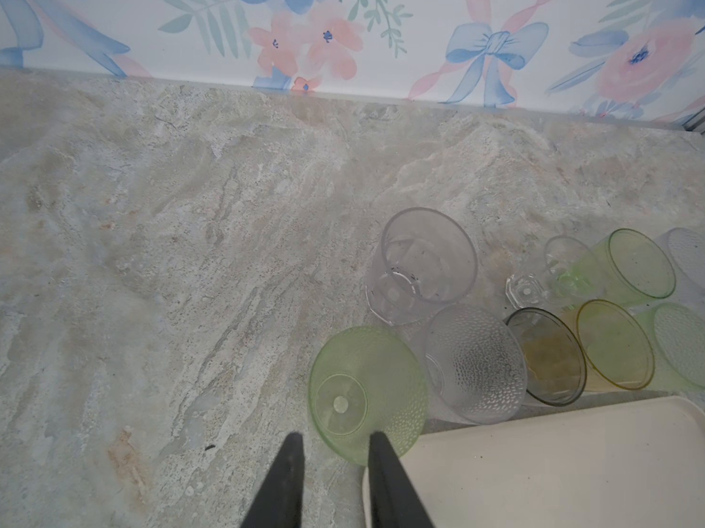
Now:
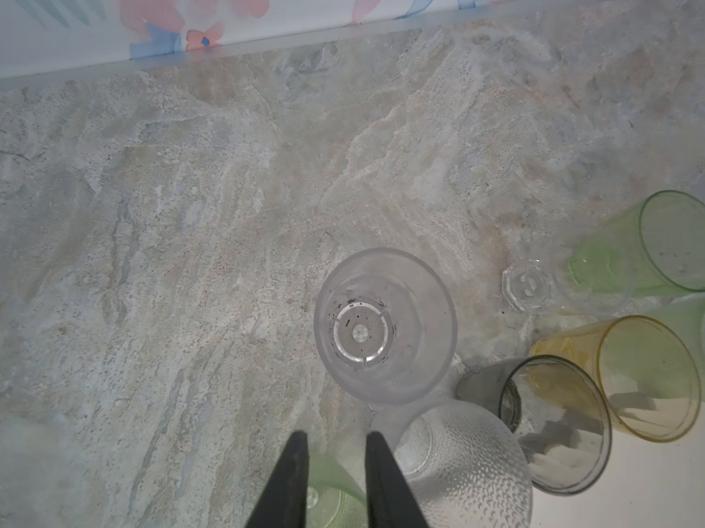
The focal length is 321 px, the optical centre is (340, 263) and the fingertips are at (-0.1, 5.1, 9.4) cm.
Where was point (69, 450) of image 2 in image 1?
[160, 323]
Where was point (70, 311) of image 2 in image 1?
[183, 228]
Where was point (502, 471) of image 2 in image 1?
[504, 359]
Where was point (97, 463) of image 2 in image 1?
[179, 338]
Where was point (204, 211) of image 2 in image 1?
[290, 187]
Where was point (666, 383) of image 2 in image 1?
[629, 355]
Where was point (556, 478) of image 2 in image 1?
[542, 393]
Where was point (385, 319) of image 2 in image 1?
[414, 288]
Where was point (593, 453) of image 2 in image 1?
[572, 381]
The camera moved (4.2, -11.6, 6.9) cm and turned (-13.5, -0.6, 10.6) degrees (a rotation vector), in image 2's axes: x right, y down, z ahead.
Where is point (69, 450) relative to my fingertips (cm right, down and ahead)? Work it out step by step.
In image 1: (160, 323)
Lens distortion: small
Corrected for the turn = (160, 323) rotated by (13.5, 0.6, -10.6) degrees = (176, 278)
Disparity in y = 278 - 450 = -172 px
Pixels from centre = 278 - 263 = 15 px
Depth = (focal length * move down - pixels from centre * move ahead) / disparity = (321 * (-11.6) - 15 * 6.9) / (-172) = (-3723.6 - 103.5) / (-172) = -3827.1 / (-172) = 22.3 cm
Right of the camera ≈ -18.9 cm
Down from the camera ≈ 12.2 cm
Offset = (right, down, depth) - fingertips = (-18.9, 12.2, 22.3) - (-0.1, 5.1, 9.4) = (-18.8, 7.1, 12.9) cm
Between the fingers? no
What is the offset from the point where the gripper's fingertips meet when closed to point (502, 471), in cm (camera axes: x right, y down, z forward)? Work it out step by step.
In image 1: (504, 359)
Lens distortion: small
Corrected for the turn = (504, 359) rotated by (13.5, 0.6, -10.6) degrees = (511, 251)
Disparity in y = 251 - 471 = -220 px
Pixels from centre = 251 - 263 = -12 px
Depth = (focal length * move down - pixels from centre * move ahead) / disparity = (321 * (-11.6) - (-12) * 6.9) / (-220) = (-3723.6 - (-82.8)) / (-220) = -3640.8 / (-220) = 16.5 cm
Right of the camera ≈ 8.4 cm
Down from the camera ≈ 10.0 cm
Offset = (right, down, depth) - fingertips = (8.4, 10.0, 16.5) - (-0.1, 5.1, 9.4) = (8.5, 4.9, 7.1) cm
Between the fingers? no
